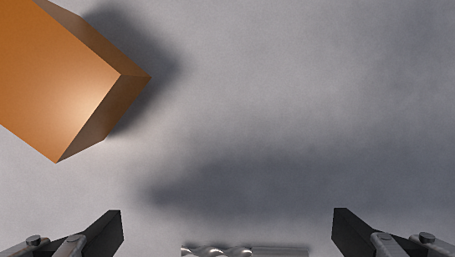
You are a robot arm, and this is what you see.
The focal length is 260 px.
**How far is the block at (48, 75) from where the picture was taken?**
about 9.4 centimetres

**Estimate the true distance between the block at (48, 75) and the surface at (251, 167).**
about 10.7 centimetres

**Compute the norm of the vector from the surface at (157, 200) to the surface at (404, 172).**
about 14.9 centimetres

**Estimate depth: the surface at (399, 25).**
about 14.1 centimetres

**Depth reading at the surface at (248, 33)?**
about 13.9 centimetres

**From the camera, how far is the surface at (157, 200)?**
about 15.2 centimetres

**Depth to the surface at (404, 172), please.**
about 15.5 centimetres

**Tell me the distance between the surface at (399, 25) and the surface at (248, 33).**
about 7.8 centimetres

